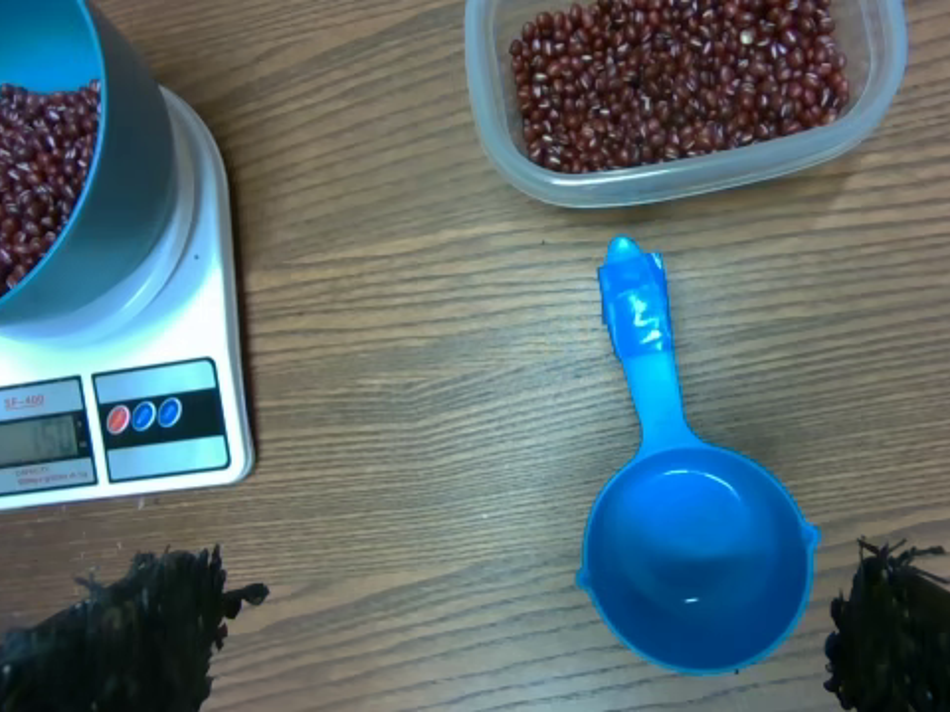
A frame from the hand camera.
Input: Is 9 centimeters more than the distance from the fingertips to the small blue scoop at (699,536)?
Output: no
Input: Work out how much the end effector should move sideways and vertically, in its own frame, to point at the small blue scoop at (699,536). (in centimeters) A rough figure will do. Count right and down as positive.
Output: [7, 12]
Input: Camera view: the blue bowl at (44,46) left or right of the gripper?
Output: left
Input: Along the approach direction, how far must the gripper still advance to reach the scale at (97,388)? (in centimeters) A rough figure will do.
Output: 21
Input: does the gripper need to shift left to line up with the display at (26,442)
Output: yes
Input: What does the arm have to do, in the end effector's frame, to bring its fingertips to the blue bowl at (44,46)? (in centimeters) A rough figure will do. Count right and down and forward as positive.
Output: [-24, -8, 26]
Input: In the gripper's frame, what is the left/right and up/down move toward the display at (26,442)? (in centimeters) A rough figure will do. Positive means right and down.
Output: [-26, 11]
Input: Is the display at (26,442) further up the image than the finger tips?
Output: yes
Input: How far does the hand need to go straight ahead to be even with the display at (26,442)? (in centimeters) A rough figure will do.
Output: 20
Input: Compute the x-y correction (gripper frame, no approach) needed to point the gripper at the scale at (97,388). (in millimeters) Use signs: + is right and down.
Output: [-223, 78]
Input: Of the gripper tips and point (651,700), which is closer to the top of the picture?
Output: the gripper tips
